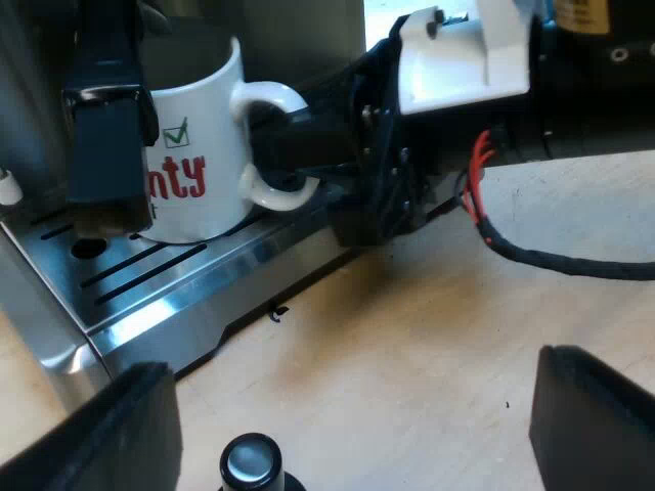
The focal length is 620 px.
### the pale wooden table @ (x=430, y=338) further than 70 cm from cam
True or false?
False

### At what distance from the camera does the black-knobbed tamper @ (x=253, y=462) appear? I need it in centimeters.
Roughly 24.4 cm

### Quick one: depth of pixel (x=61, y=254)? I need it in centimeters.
Roughly 33.7 cm

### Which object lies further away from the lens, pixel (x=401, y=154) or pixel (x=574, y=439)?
Pixel (x=401, y=154)

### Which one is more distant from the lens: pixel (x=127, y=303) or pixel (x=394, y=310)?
Pixel (x=394, y=310)

